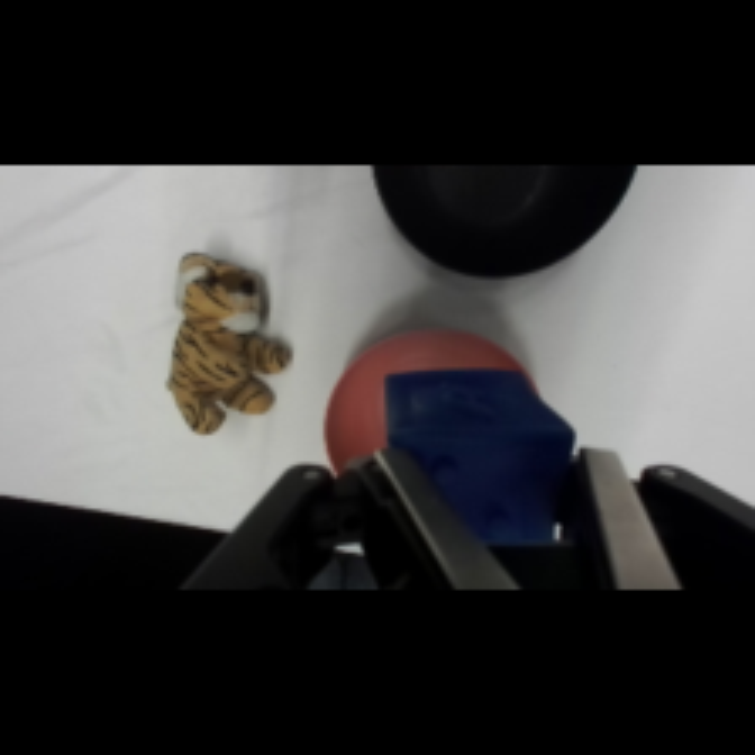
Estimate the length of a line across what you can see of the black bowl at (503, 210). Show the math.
True span ≈ 14.3 cm
Opposite edges: (396, 222), (601, 222)
Apparent span = 601 - 396 = 205 px
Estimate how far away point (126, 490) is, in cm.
42.0
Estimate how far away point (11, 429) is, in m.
0.40
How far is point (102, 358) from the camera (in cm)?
38.0
